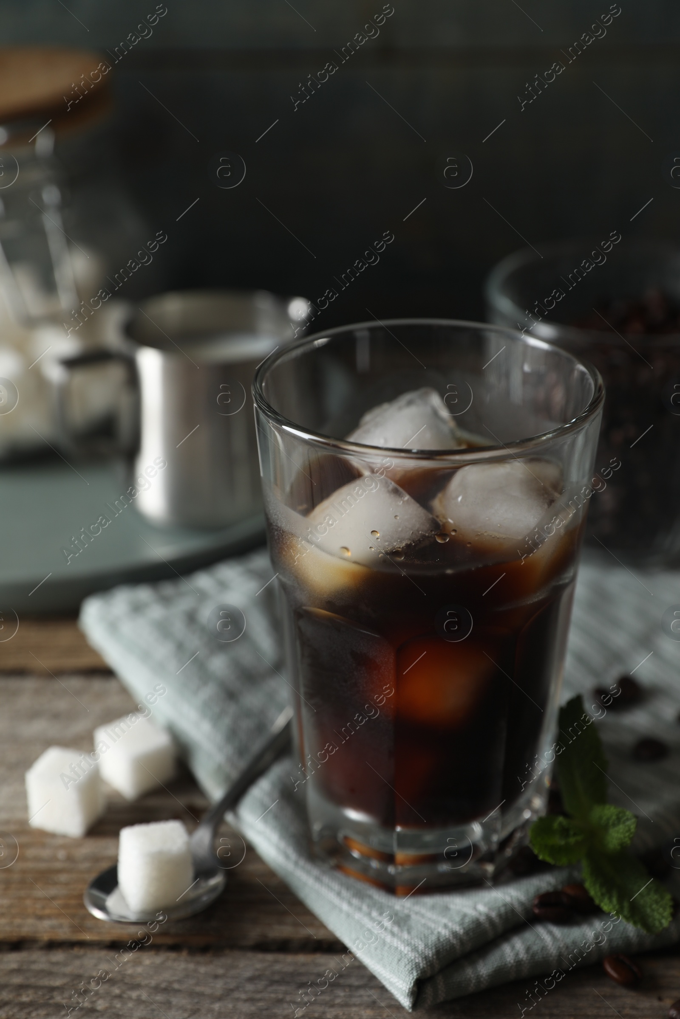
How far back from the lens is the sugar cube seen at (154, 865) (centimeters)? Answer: 37.6 cm
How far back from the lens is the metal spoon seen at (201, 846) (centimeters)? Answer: 39.8 cm
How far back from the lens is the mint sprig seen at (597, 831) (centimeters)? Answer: 38.5 cm
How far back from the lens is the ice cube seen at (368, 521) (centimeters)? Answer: 35.3 cm
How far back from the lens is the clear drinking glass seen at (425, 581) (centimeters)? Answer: 35.1 cm
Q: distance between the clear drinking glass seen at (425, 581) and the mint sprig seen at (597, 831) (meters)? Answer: 0.085 m
